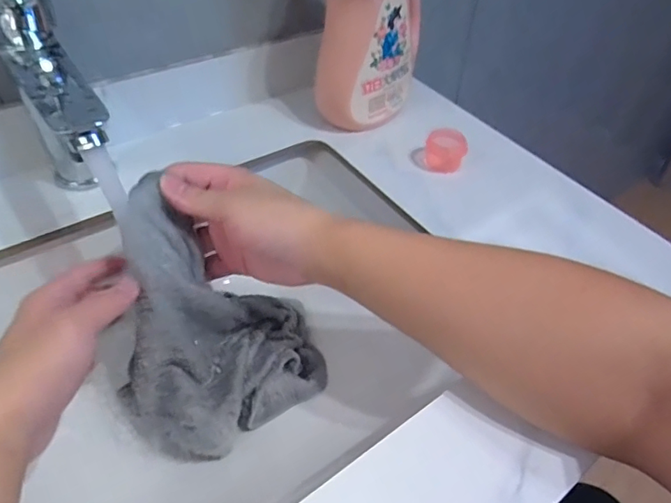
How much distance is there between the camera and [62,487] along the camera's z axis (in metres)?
0.40

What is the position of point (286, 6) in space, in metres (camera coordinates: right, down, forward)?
(-0.052, -0.267, 0.530)

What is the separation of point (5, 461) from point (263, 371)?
199mm

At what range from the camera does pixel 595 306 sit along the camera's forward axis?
0.871 ft

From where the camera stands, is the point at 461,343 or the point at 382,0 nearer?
the point at 461,343

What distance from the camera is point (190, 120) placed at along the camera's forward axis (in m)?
0.52

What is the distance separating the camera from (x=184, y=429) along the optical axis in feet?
1.30

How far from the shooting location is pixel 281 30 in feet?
1.76

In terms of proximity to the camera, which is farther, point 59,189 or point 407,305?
point 59,189

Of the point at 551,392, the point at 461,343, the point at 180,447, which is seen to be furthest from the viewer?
the point at 180,447

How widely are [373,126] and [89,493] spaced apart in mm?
424

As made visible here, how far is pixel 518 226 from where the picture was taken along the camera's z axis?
0.44 metres

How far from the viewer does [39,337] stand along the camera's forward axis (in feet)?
1.00

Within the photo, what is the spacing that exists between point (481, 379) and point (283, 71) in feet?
1.34

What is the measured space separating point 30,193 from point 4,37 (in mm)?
139

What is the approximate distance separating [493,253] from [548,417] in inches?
4.17

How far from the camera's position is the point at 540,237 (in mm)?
436

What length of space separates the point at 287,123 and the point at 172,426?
12.87 inches

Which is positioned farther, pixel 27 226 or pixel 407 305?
pixel 27 226

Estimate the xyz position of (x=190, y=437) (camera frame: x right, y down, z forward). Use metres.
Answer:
(-0.114, 0.148, 0.395)

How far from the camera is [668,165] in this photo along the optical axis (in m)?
1.76

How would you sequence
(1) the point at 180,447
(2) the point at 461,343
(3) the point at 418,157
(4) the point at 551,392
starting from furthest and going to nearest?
(3) the point at 418,157 → (1) the point at 180,447 → (2) the point at 461,343 → (4) the point at 551,392

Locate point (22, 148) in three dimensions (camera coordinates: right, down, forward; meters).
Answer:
(-0.279, -0.093, 0.459)
